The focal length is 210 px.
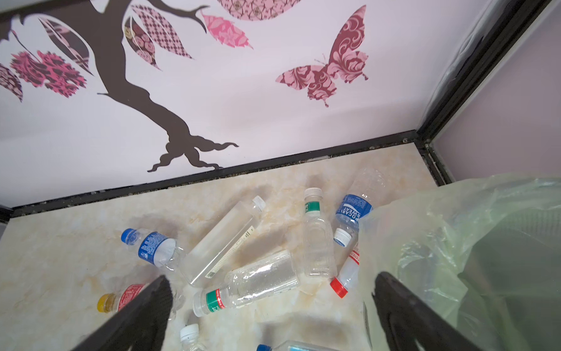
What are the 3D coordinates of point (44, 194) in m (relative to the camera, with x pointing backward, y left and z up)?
(-0.567, 0.666, -0.051)

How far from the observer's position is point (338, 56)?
14.84 inches

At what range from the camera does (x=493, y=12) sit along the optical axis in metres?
0.34

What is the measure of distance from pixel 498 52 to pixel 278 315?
58.0 centimetres

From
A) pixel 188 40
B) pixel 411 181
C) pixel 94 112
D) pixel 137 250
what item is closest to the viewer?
pixel 188 40

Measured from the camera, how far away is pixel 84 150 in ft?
1.50

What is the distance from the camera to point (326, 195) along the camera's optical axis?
49.8cm

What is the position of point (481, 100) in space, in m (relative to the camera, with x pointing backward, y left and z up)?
(-0.426, -0.396, 0.139)

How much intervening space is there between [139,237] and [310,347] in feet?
1.28

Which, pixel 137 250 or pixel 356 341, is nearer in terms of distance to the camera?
pixel 356 341

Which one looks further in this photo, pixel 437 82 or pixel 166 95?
pixel 437 82

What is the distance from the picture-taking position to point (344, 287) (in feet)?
1.29

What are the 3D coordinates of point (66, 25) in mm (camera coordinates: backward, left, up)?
(-260, 287, 188)

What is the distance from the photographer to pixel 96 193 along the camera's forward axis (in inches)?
22.73

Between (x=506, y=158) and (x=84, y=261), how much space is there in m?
0.91

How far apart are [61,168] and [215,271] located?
0.45 meters

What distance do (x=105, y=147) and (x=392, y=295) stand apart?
0.59m

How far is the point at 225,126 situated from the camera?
1.553 ft

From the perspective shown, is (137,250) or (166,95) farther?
(137,250)

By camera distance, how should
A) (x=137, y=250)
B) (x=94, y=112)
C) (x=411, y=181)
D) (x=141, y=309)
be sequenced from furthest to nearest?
(x=411, y=181) → (x=137, y=250) → (x=94, y=112) → (x=141, y=309)

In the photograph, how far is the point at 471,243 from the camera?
7.43 inches

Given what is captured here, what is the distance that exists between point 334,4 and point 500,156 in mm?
407

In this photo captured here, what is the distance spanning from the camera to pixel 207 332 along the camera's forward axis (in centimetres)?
40.9
